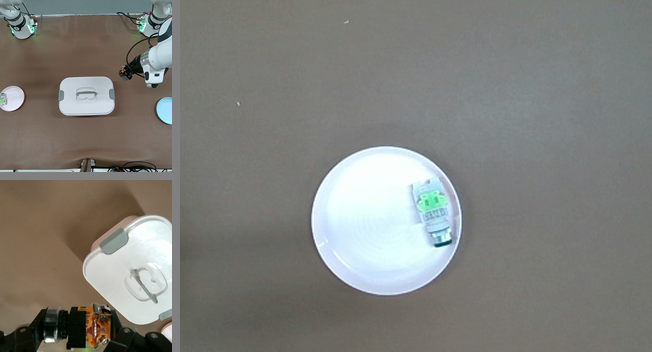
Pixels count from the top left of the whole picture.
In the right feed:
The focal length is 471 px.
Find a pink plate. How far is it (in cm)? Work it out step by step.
Position in the image: (367, 246)
Edge pixels: (334, 168), (440, 274)
Size in the image = √((440 - 334)² + (274 - 168)²) = 150 px
Actual size ≈ 18.6 cm
Distance = focal length · actual size / size in the image = 471 · 18.6 / 150 = 58.4 cm
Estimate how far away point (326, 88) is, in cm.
57.7
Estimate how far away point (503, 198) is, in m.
0.585
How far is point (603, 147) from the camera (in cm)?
57.3
